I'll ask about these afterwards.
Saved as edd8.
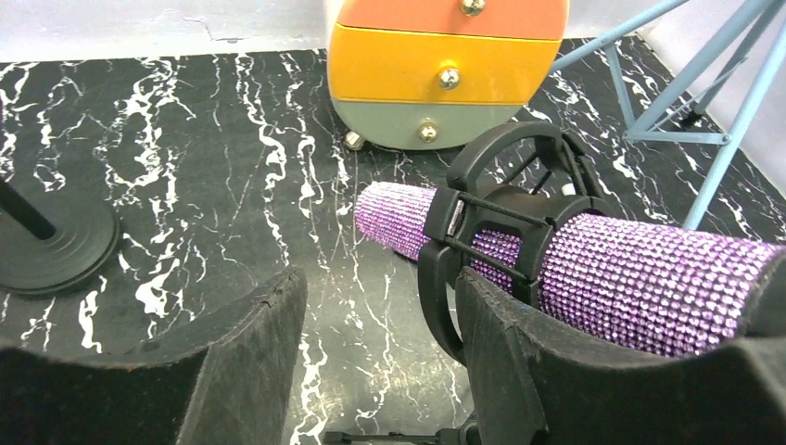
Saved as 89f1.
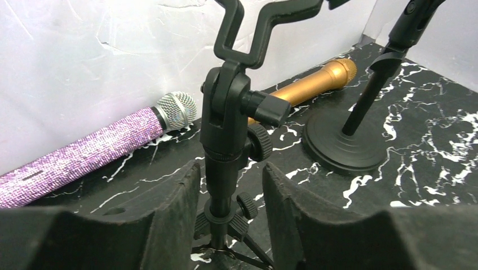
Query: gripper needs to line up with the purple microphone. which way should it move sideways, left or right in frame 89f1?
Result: left
